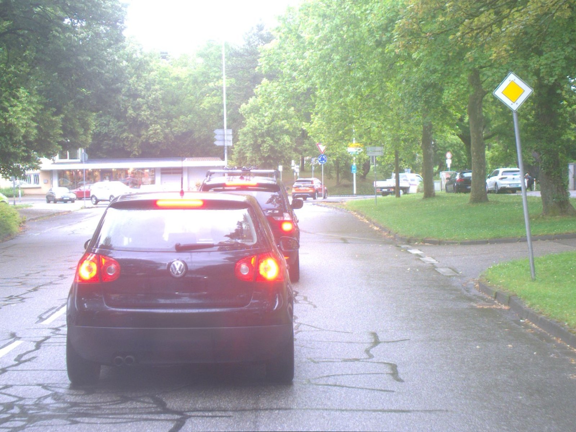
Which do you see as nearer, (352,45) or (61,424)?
(61,424)

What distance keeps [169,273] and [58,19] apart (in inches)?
1243

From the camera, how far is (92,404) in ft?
29.1

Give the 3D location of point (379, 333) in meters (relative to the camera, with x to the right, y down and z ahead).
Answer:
(0.97, 1.24, 13.03)

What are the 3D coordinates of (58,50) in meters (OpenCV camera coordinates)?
(-6.59, -4.75, 35.49)

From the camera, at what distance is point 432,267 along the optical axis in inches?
887

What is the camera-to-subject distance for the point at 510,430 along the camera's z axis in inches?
321

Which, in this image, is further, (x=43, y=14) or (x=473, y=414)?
(x=43, y=14)

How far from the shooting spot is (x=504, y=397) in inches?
365

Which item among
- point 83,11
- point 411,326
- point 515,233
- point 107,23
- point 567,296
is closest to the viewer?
point 411,326

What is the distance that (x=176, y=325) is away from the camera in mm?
8709

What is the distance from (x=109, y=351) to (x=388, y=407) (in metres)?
2.04

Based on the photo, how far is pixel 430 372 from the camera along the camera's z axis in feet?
34.3

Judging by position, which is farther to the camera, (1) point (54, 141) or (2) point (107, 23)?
(1) point (54, 141)

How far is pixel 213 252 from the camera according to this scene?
890cm

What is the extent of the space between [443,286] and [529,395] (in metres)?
9.14

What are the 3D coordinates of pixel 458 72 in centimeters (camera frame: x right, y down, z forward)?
(401, -335, 2903)

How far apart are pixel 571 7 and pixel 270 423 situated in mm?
17168

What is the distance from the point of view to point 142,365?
349 inches

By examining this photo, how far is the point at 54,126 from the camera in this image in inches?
2595

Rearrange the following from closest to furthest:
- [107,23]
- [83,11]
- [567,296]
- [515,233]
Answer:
1. [567,296]
2. [515,233]
3. [107,23]
4. [83,11]

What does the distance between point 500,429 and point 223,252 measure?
2342mm

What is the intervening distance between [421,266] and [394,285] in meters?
4.22
